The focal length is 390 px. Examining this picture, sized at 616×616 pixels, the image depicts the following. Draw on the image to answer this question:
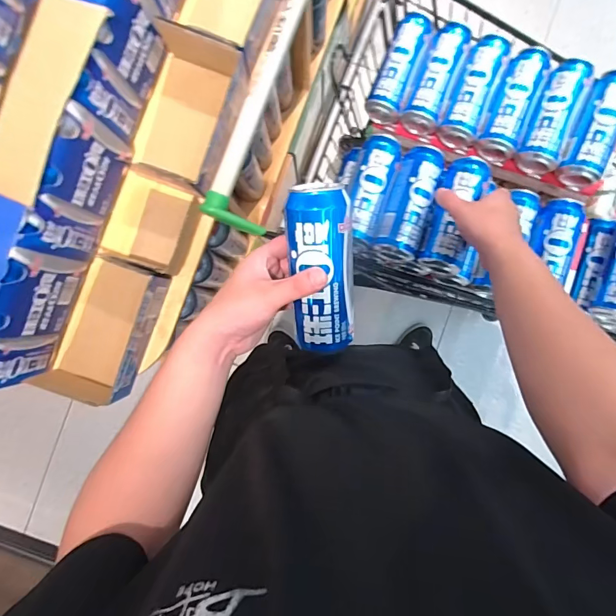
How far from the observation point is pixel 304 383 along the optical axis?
396 mm

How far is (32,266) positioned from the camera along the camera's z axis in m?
0.527

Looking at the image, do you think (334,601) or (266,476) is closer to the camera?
(334,601)

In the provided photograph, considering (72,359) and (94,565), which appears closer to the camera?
(94,565)

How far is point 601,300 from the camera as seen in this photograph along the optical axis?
60.1 centimetres

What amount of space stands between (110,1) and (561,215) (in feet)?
2.282

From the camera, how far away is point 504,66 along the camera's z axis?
639mm

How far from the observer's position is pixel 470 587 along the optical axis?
0.205 metres

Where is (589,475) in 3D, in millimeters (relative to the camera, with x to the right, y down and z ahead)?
(219, 130, 308)

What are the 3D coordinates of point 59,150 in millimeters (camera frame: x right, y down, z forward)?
(-321, -203, 507)

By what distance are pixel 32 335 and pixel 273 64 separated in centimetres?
51.3

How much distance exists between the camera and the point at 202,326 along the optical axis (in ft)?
1.245

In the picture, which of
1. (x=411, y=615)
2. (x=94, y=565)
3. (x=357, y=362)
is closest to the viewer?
(x=411, y=615)

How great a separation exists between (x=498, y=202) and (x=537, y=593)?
42.4 centimetres

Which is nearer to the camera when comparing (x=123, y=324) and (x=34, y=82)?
(x=34, y=82)

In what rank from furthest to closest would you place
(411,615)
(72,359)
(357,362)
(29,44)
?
1. (72,359)
2. (29,44)
3. (357,362)
4. (411,615)

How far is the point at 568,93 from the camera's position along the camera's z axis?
598mm

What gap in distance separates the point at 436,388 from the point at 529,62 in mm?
563

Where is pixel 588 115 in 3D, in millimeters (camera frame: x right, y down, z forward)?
(433, -299, 609)

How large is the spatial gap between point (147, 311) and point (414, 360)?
15.69 inches

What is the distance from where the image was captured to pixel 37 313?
0.567 m

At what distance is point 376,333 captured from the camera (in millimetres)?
1381

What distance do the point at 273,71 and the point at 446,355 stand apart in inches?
45.70
